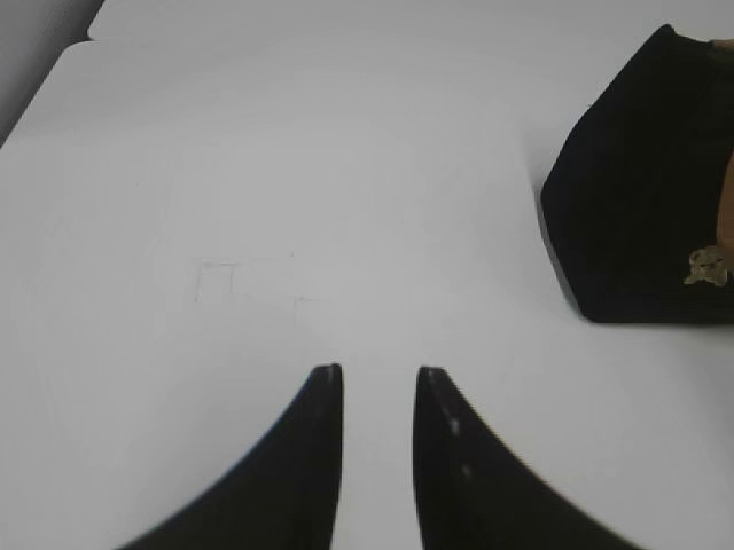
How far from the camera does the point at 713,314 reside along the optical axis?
356 millimetres

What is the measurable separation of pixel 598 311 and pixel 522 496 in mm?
317

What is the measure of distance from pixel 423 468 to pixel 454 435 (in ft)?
0.056

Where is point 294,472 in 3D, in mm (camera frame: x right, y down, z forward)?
(-11, 29, 78)

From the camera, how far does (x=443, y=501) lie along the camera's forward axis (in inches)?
3.24

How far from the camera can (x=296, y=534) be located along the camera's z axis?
0.066 metres

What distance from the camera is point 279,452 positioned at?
8.4 cm

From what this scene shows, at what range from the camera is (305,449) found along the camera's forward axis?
0.084 meters

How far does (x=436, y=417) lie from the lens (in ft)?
0.309

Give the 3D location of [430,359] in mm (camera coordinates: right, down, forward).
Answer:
(36, 59, 331)

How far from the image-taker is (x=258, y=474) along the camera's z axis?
77mm

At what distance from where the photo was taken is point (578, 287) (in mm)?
371

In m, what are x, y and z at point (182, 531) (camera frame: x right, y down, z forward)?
(-0.021, 0.031, 0.064)

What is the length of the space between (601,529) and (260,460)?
4.5 centimetres

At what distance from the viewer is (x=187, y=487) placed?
27.4 centimetres
